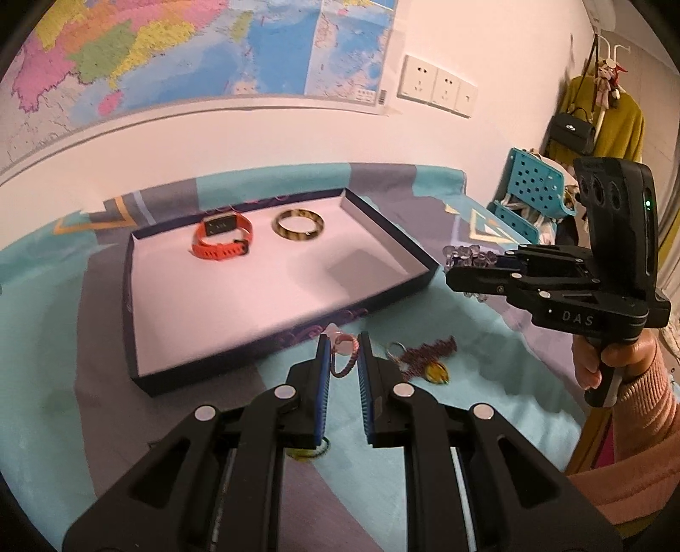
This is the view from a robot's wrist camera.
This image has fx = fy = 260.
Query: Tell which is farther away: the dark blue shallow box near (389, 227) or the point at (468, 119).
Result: The point at (468, 119)
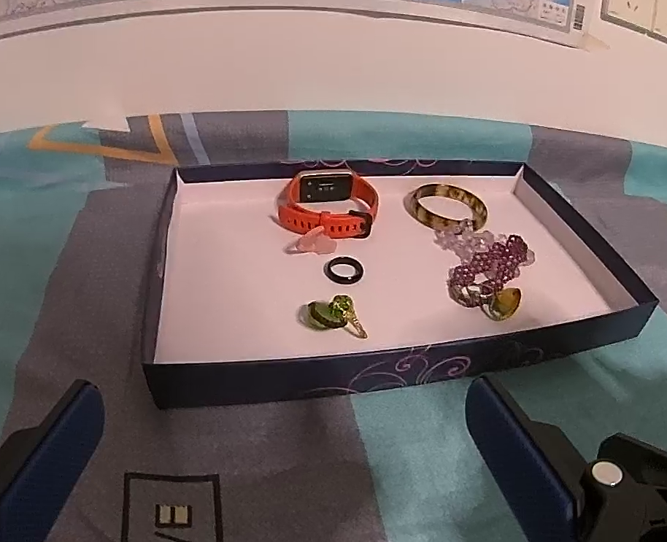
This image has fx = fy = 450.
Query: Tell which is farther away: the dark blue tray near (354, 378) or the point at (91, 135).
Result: The point at (91, 135)
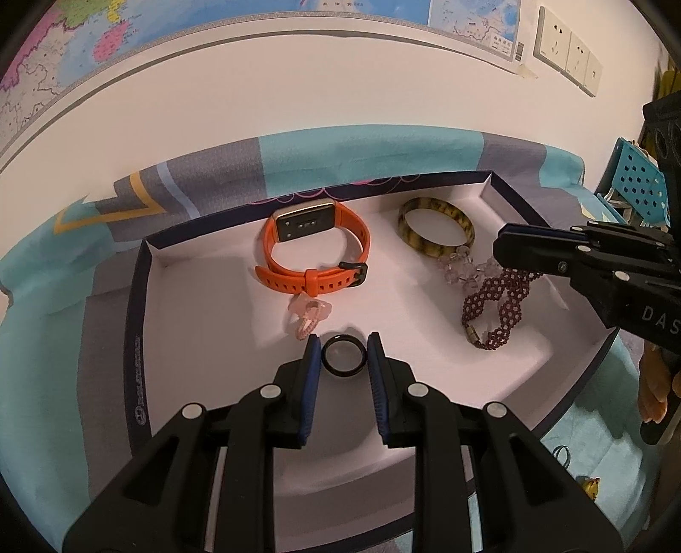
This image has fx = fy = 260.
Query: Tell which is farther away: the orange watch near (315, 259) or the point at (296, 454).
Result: The orange watch near (315, 259)
